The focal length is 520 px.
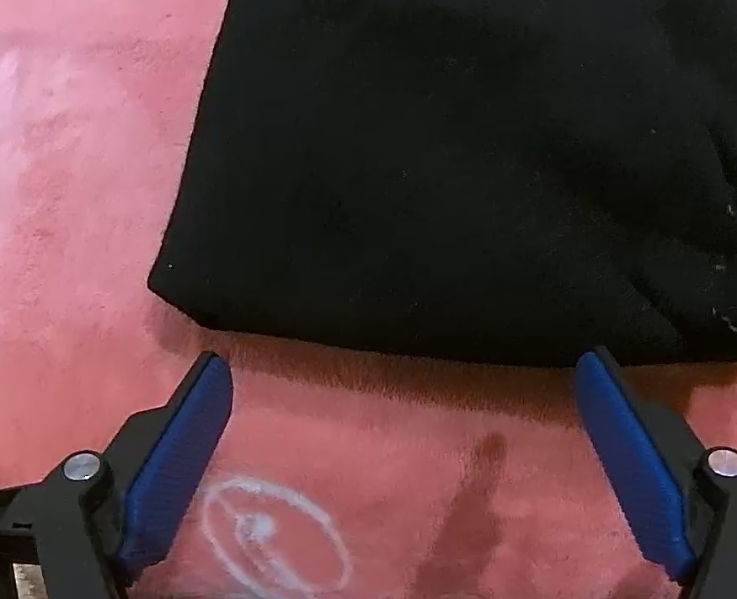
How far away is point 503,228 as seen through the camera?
0.129m

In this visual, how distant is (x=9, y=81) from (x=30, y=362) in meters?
0.166

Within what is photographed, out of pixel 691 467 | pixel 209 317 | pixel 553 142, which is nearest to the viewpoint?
pixel 691 467

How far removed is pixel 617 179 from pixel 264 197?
0.096 m

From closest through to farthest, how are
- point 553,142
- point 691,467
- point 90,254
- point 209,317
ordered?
point 691,467, point 553,142, point 209,317, point 90,254

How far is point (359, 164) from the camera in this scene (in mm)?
137

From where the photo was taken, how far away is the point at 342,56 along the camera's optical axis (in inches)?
5.57

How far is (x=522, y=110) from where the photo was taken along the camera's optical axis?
13.4 centimetres

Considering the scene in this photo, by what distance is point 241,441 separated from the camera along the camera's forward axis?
15.9 cm

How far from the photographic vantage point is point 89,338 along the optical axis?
169 millimetres

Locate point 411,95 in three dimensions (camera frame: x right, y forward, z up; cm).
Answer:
(1.2, 13.9, 5.7)

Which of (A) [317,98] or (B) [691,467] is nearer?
(B) [691,467]

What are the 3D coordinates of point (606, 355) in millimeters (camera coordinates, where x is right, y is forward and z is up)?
(52, 107, -13)

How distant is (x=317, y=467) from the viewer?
0.157 meters

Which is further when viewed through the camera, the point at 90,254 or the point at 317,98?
the point at 90,254

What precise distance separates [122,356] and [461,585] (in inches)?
5.26

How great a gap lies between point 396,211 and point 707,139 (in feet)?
0.297

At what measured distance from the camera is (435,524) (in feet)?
0.494

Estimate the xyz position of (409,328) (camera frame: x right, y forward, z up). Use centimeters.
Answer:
(1.1, 13.7, -0.8)

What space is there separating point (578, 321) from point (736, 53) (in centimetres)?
11.7

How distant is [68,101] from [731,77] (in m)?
0.275

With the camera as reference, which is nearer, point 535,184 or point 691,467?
point 691,467

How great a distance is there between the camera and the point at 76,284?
175 millimetres
